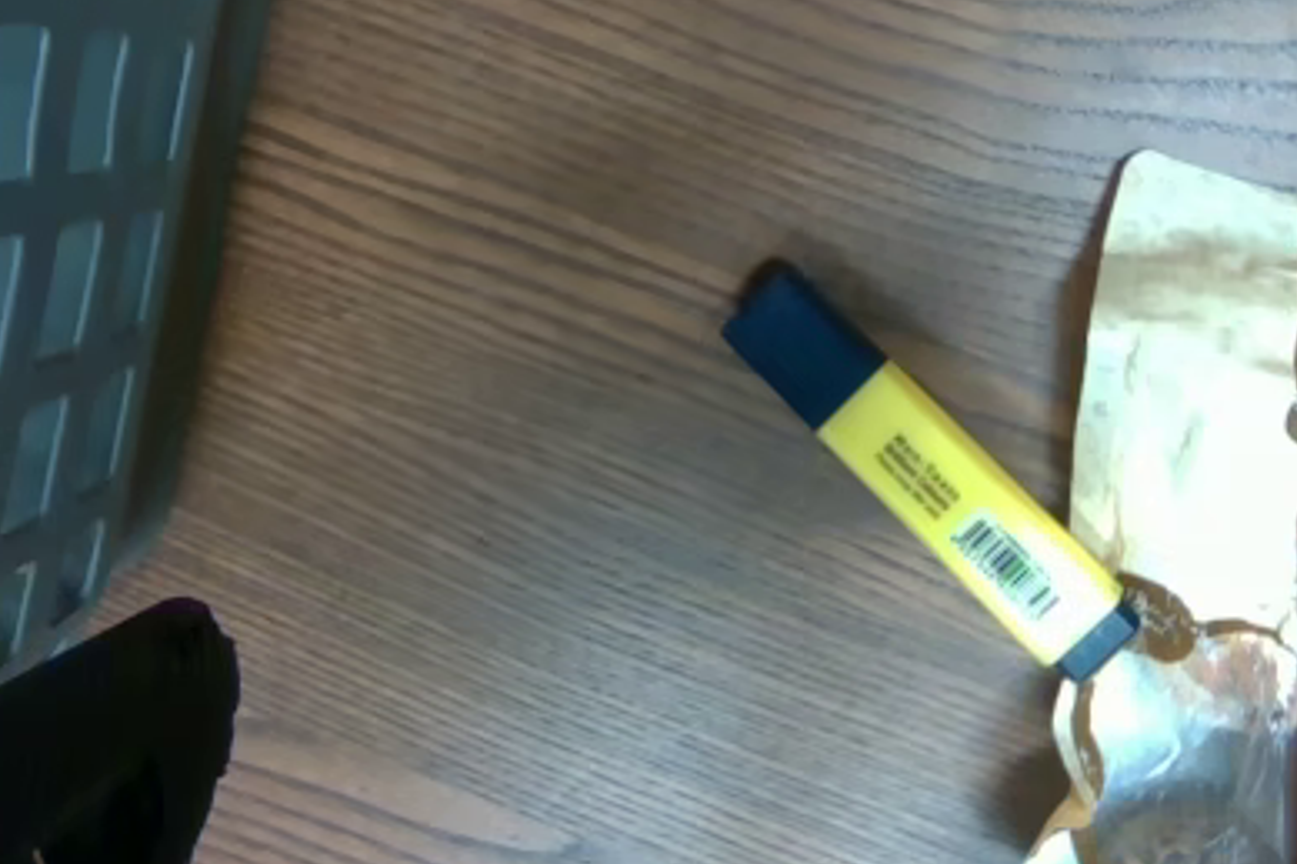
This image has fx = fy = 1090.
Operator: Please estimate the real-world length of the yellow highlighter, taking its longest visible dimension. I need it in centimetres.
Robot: Somewhere around 12.0 cm.
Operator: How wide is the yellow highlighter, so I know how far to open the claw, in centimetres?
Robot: Around 2.4 cm across.
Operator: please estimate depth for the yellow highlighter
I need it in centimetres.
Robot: It's 25.5 cm away.
